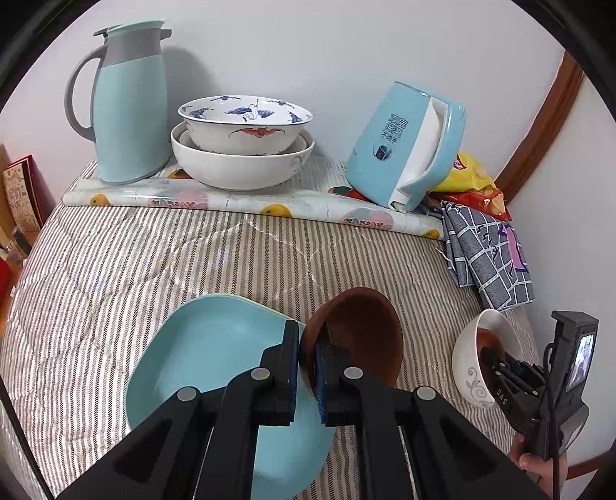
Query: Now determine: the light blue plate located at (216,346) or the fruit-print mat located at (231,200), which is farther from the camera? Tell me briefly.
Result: I think the fruit-print mat.
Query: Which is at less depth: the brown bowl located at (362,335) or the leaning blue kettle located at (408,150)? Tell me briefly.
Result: The brown bowl is closest.
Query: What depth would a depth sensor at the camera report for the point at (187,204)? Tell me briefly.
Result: It's about 9.9 inches away.
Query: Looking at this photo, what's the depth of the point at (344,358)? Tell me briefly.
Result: About 3.5 inches from the camera.
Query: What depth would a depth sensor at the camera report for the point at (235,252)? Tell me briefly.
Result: Close to 9.6 inches.
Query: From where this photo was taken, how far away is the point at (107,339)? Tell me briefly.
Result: Somewhere near 6.1 inches.
